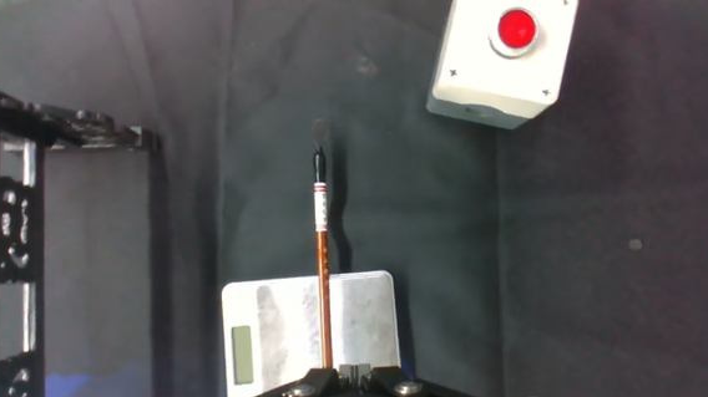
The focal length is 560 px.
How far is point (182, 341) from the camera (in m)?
0.42
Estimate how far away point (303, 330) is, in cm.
41.3
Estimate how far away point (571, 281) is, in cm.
43.4
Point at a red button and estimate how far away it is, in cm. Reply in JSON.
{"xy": [517, 25], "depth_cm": 34.6}
